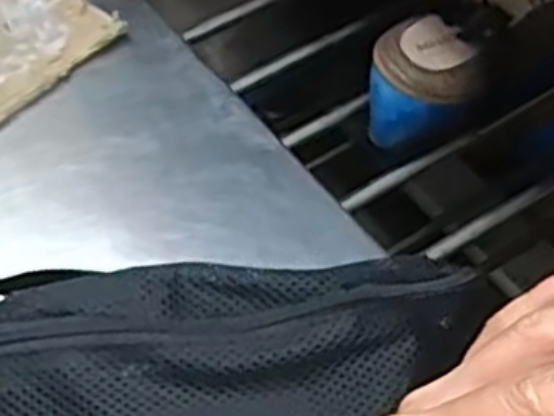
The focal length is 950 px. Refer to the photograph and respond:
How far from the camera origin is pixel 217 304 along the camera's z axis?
0.415 m

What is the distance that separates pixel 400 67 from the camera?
1.929 feet

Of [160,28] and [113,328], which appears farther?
[160,28]

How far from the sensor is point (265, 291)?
42.0cm

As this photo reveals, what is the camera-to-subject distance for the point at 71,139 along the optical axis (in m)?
0.591

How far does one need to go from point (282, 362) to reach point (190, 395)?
4.1 centimetres

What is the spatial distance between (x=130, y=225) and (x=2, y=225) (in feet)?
0.238

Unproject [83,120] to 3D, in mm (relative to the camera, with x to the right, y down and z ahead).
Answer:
(-119, -54, 600)

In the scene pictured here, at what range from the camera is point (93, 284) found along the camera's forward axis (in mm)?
426

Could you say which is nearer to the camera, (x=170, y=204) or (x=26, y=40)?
(x=170, y=204)

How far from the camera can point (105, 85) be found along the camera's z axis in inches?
24.44

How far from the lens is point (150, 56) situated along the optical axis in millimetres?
635

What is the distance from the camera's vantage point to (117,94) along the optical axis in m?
0.615

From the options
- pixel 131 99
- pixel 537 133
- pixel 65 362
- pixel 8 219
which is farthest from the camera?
pixel 537 133

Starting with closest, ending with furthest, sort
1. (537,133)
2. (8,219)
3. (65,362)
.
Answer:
(65,362)
(8,219)
(537,133)

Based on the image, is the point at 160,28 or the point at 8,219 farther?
the point at 160,28

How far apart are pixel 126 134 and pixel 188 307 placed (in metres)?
0.207

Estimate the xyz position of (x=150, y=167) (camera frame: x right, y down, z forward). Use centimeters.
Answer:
(-7.6, -2.4, 57.7)

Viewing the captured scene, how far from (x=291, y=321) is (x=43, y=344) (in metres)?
0.105

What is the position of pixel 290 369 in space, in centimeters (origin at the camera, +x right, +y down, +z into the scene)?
(0.6, 6.9, 40.4)

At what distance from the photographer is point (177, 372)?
1.323ft

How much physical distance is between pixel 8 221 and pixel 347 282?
0.234 metres

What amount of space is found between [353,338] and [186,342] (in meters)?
0.071
